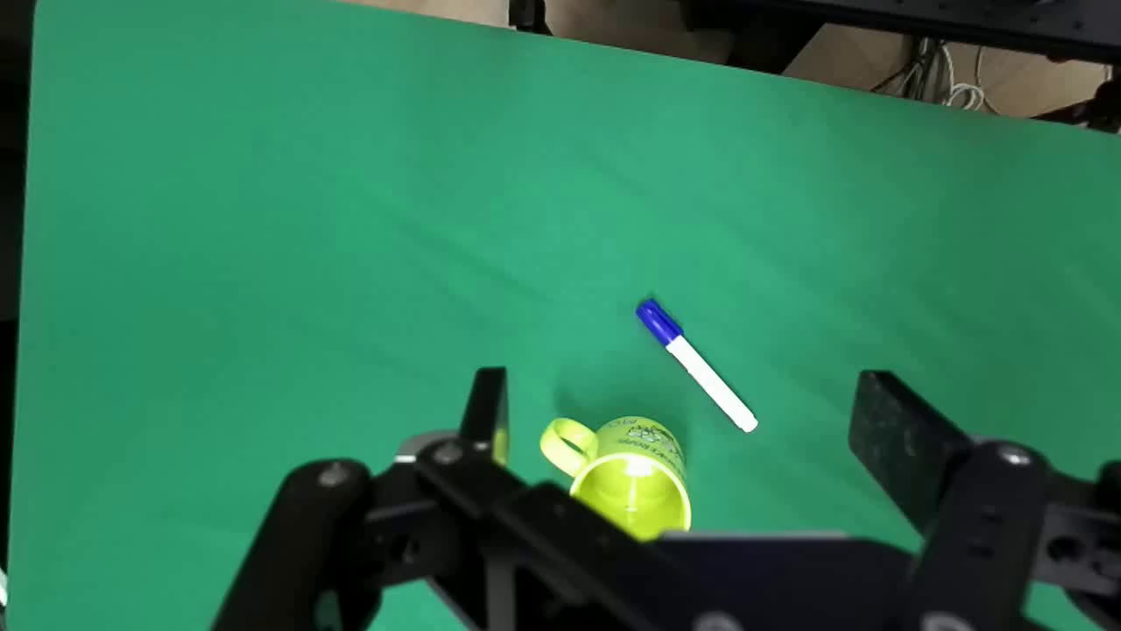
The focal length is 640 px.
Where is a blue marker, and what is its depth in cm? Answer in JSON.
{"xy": [699, 367], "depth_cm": 50.3}
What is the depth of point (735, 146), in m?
0.489
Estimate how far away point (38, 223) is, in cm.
59.4
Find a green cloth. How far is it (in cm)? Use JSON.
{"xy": [263, 218], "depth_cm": 55.7}
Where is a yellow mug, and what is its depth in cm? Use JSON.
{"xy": [636, 482], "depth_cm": 53.4}
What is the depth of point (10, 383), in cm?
73.1
